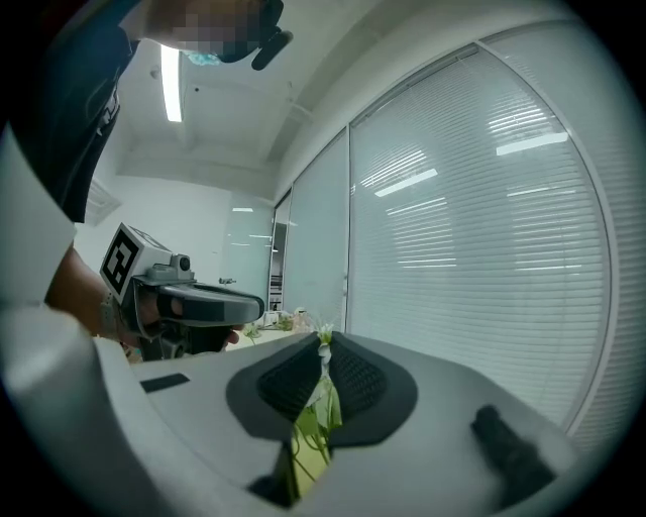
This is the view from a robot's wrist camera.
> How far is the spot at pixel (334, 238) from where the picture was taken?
40.8 in
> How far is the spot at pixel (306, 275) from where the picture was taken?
52.0 in
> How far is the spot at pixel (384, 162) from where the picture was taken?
29.3 in
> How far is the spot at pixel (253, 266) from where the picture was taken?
98.3 in
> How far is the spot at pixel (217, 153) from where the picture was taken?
90.2 in
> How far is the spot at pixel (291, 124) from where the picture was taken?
81.9 in
